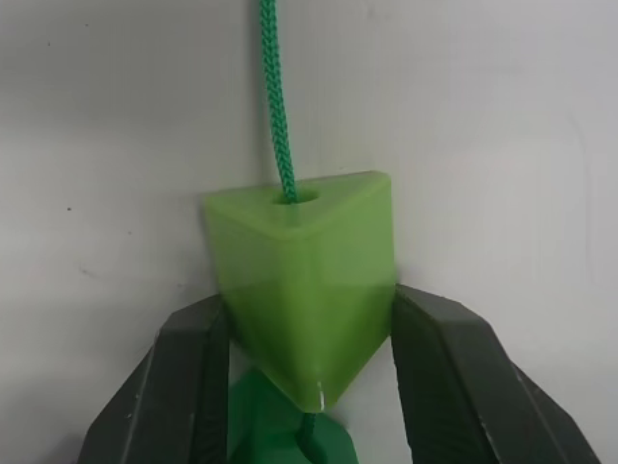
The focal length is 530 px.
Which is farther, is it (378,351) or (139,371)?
(378,351)

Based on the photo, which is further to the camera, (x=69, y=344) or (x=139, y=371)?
(x=69, y=344)

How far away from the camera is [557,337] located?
0.11 m

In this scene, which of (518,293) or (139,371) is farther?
(518,293)

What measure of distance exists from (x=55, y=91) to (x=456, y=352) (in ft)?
0.24

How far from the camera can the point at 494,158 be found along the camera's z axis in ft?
0.31

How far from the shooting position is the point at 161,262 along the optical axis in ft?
0.32

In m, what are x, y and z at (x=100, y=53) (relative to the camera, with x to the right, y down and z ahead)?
(-0.033, -0.029, 0.084)

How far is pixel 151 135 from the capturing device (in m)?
0.09

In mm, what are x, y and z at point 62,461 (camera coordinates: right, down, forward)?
(-56, 52, 113)

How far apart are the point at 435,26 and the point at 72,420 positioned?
0.10 meters

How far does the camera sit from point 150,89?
8.6 centimetres

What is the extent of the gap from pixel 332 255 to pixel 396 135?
0.088 feet

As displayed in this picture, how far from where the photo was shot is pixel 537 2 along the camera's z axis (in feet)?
0.28

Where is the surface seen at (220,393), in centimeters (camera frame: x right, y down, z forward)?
(-1.3, 2.4, 7.6)

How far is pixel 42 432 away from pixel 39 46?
3.17 inches

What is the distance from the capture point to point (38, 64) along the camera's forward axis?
84 millimetres

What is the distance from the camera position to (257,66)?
8.6 cm

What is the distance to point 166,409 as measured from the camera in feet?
0.20

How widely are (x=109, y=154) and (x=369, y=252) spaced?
0.05 metres
